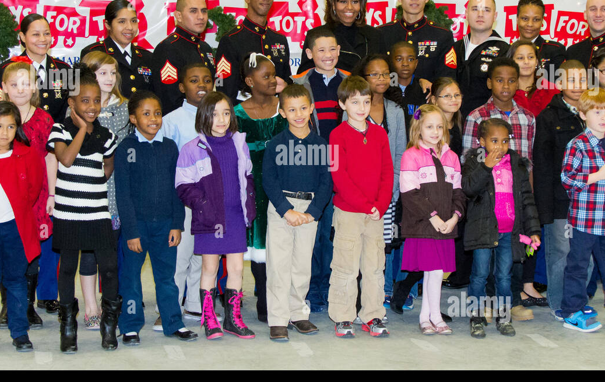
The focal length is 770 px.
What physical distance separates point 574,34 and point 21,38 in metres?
5.53

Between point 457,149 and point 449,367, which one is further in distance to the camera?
point 457,149

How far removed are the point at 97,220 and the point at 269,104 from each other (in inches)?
49.5

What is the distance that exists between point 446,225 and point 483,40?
68.7 inches

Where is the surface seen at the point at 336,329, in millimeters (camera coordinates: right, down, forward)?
(196, 794, 4409)

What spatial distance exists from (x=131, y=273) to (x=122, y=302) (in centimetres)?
16

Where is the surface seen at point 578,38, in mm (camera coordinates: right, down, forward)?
(2858, -1581, 7901)

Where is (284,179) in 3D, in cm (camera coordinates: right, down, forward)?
(-10, -6, 432)

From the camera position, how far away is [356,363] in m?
3.90

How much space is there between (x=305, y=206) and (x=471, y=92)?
5.46 feet

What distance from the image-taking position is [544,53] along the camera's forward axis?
551 centimetres

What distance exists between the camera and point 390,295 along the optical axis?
5.09 meters

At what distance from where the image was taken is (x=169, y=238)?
424 cm

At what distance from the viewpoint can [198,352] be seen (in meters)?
4.07

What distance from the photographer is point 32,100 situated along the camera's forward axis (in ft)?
14.7

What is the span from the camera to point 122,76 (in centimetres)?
498

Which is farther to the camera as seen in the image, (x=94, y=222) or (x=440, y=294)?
(x=440, y=294)

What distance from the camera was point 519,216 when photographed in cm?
458

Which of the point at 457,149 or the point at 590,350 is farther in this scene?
the point at 457,149

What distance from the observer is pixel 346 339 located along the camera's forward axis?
4.31 meters

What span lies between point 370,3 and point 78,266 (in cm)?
410
